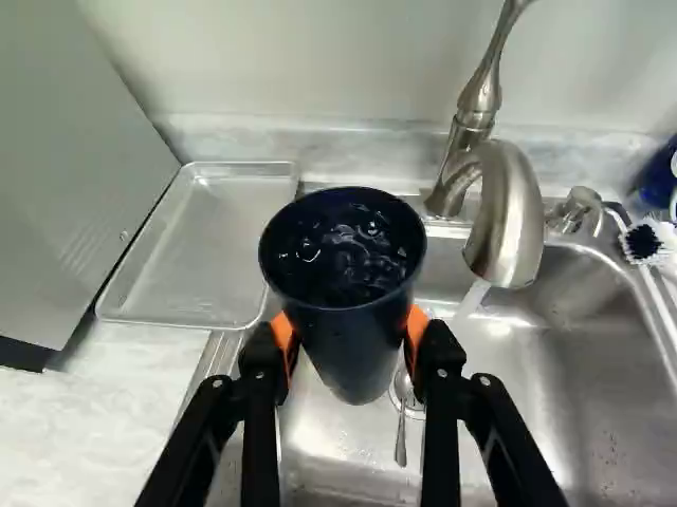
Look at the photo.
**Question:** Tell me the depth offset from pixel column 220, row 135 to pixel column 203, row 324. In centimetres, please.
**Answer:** -11.8

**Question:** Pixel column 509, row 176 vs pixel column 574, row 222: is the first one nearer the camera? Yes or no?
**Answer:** yes

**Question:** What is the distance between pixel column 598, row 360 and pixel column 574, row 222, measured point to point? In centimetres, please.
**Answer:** 21.6

